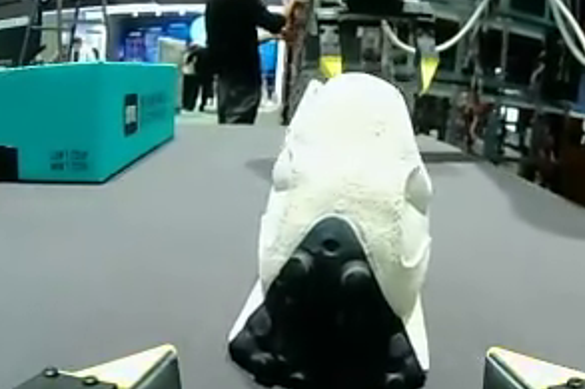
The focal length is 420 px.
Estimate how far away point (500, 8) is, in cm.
242.0
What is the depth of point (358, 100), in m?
0.166
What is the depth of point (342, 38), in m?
0.441
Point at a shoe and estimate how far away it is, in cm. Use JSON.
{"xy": [332, 330], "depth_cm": 15.9}
